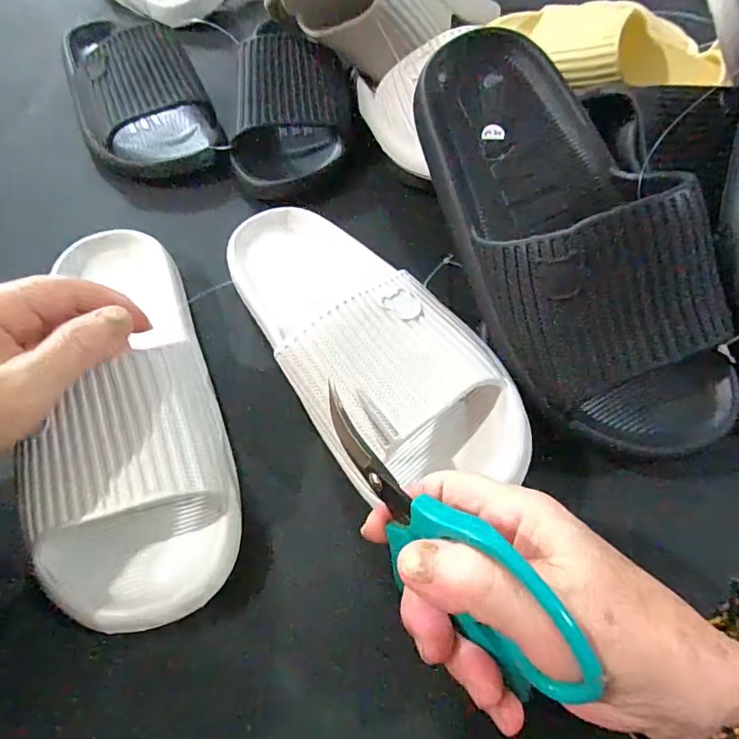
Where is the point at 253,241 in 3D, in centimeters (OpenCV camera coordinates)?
(-8.3, -9.2, 35.2)

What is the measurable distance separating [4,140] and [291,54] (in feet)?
2.345

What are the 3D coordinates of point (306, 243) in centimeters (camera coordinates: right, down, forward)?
(-4.5, -9.0, 35.0)

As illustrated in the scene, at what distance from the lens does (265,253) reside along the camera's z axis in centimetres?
34.7

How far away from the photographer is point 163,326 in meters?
0.298

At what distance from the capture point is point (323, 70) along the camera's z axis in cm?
42.7

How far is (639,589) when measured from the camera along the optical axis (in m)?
0.170

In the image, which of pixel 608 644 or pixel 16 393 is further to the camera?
pixel 16 393

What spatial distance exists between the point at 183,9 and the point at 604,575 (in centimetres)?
68.7

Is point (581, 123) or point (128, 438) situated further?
point (581, 123)

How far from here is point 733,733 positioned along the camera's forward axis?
0.512ft

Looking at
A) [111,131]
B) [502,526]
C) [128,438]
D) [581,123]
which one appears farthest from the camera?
[111,131]

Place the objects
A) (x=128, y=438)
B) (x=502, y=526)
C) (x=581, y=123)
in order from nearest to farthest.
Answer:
(x=502, y=526) → (x=128, y=438) → (x=581, y=123)

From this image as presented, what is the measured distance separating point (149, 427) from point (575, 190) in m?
0.260

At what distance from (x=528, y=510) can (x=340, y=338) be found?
0.394 ft

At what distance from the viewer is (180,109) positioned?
1.433ft

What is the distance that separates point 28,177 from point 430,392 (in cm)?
98.3

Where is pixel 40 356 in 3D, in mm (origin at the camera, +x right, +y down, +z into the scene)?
(-143, -6, 212)

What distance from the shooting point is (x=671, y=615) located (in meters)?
0.166

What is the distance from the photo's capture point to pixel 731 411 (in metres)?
0.262

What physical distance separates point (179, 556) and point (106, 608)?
3.6cm

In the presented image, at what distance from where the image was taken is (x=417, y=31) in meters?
0.413
